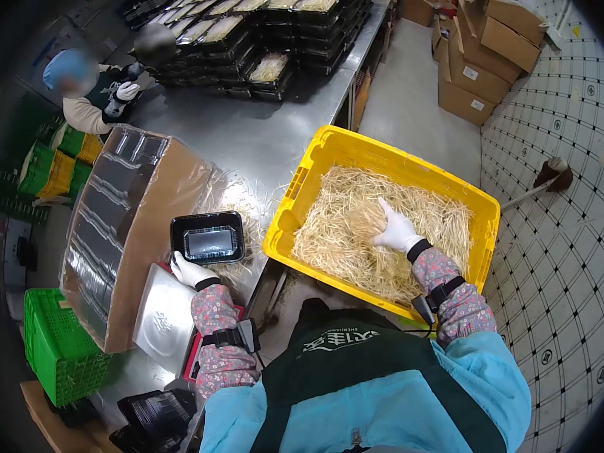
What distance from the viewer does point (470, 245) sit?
0.549m

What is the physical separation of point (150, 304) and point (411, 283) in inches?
30.58

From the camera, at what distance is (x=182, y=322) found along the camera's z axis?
21.06 inches

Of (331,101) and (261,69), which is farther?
(331,101)

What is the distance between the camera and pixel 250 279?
2.077ft

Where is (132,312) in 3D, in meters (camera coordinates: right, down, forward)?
(-0.528, 0.271, 0.546)

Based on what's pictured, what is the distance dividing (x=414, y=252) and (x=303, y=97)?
2.047ft

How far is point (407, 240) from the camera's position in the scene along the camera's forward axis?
1.560 ft

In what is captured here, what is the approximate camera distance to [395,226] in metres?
0.502

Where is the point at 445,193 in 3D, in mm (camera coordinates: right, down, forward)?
(436, -99, 605)

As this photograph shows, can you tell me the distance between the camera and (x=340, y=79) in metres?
0.731

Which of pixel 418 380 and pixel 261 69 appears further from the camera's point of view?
pixel 261 69

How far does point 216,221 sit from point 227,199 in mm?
131

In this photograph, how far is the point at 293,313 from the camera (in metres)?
1.326

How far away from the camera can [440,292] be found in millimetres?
379

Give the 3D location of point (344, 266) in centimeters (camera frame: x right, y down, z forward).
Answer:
(12.3, 11.5, 66.2)

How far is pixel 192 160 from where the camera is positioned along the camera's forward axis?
0.621 m

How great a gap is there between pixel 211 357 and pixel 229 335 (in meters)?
0.059

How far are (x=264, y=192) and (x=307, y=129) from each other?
9.87 inches

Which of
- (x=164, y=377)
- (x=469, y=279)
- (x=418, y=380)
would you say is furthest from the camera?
(x=164, y=377)

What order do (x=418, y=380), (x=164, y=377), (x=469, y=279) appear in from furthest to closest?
(x=164, y=377), (x=469, y=279), (x=418, y=380)

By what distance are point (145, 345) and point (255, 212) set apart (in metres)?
0.559
